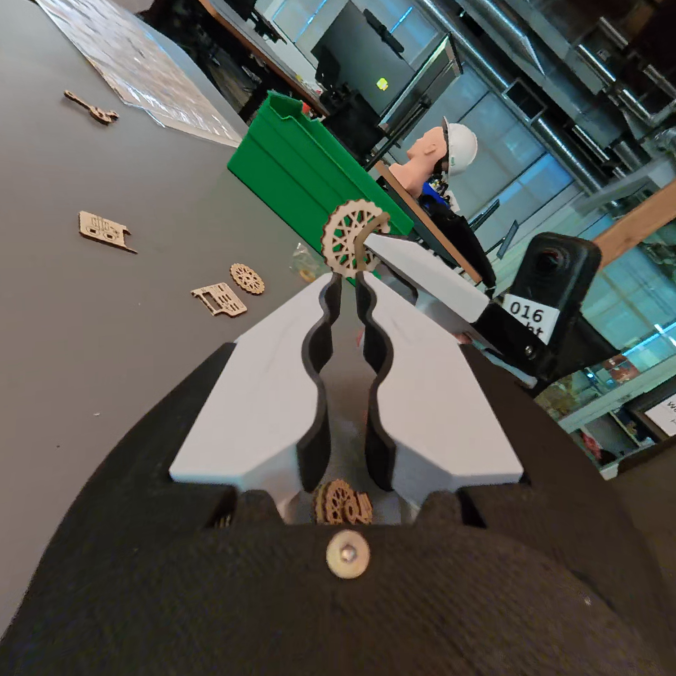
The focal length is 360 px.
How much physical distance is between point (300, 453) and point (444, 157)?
1.789 m

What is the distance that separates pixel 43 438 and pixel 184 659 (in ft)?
0.449

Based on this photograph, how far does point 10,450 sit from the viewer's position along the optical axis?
138mm

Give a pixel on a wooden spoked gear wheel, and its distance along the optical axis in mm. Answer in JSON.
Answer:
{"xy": [349, 238], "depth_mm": 145}

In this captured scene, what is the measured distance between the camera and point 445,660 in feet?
0.145

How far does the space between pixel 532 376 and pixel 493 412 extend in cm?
14.4

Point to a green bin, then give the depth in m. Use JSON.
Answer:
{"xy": [305, 175], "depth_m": 0.429}

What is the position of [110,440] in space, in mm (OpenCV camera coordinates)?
(-95, 42, 163)

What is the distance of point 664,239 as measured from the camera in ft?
14.401

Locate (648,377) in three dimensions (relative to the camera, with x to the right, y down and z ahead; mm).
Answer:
(2859, 337, 3215)

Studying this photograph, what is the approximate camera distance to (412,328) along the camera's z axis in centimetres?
10.0

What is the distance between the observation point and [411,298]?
17.7 centimetres

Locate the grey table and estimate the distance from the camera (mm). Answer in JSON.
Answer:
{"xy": [63, 343], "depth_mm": 172}

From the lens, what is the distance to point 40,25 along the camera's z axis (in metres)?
0.328

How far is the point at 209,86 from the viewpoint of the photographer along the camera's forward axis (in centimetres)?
60.9

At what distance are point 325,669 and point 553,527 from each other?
3.9 centimetres

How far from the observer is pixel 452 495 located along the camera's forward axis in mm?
63
